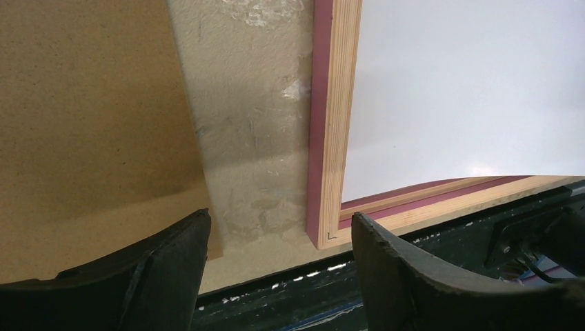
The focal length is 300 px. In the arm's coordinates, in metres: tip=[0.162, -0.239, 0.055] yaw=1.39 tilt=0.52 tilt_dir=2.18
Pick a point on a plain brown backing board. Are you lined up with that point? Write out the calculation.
Plain brown backing board: pixel (102, 179)
Spot straight below the gripper: (258, 178)
Error right in the image ≈ -0.080 m
Error up in the image ≈ 0.018 m
Image right, in the arm's axes = (cos(yaw), sin(yaw)) = (cos(1.39), sin(1.39)) = (0.180, 0.984)
Image up, in the arm's axes = (-sin(yaw), cos(yaw)) = (-0.984, 0.180)
Move = error right · image right + error up · image up = -0.080 · (0.180, 0.984) + 0.018 · (-0.984, 0.180) = (-0.032, -0.075) m
New position = tip + move = (0.162, -0.239) + (-0.032, -0.075) = (0.130, -0.314) m
Distance to move = √((-0.032)² + (-0.075)²) = 0.082 m
Lined up (within 0.02 m)? 0.082 ≥ 0.02, so no
